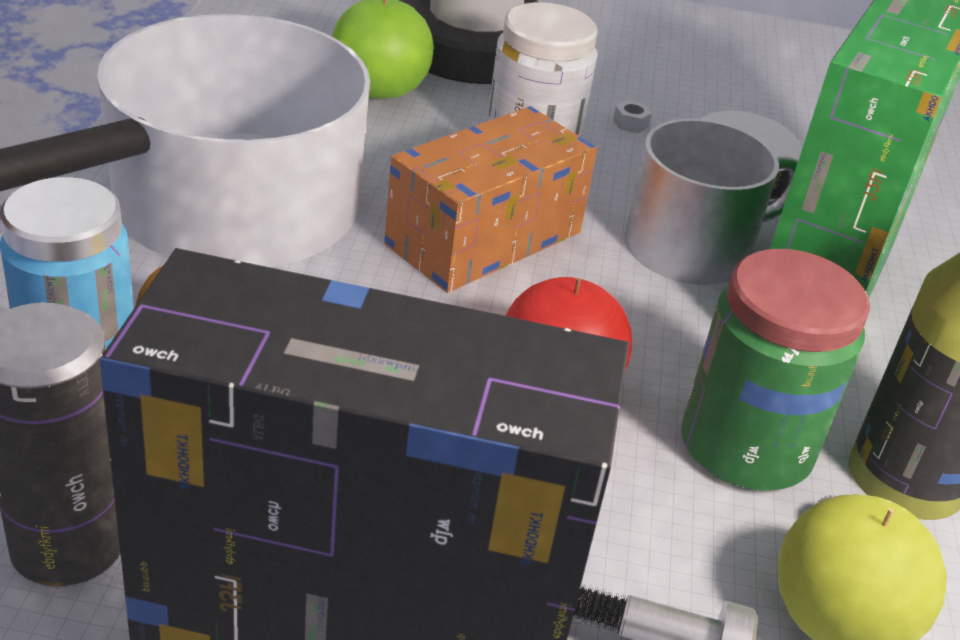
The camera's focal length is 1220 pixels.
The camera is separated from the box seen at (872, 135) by 65.9 cm.
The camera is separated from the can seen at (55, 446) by 51.3 cm.
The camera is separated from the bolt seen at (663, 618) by 56.3 cm.
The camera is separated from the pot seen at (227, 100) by 87.9 cm.
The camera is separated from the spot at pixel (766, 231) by 88.1 cm.
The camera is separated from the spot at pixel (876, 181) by 67.2 cm.
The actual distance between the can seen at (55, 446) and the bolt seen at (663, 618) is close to 28.0 cm.
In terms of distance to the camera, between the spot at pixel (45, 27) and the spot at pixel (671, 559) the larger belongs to the spot at pixel (45, 27).
